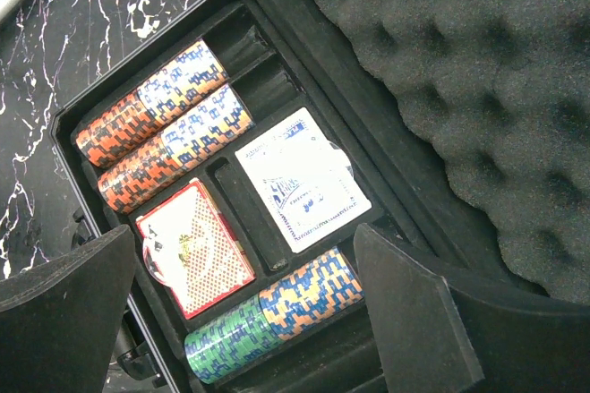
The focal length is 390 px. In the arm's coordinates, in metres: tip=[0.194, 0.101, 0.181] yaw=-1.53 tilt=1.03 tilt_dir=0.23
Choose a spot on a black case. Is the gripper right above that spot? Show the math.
Black case: pixel (282, 50)
Going straight down, the gripper lands at: (304, 231)
Error right in the picture ≈ -0.011 m
Error up in the picture ≈ 0.135 m
Picture right, in the arm's axes = (cos(yaw), sin(yaw)) = (cos(-1.53), sin(-1.53)) = (0.041, -0.999)
Picture up, in the arm's axes = (-sin(yaw), cos(yaw)) = (0.999, 0.041)
Move = error right × picture right + error up × picture up = -0.011 × (0.041, -0.999) + 0.135 × (0.999, 0.041) = (0.134, 0.017) m
New position = tip + move = (0.194, 0.101) + (0.134, 0.017) = (0.328, 0.118) m
Length of the move = √(0.134² + 0.017²) = 0.135 m
Lined up (within 0.02 m)? 0.135 ≥ 0.02, so no
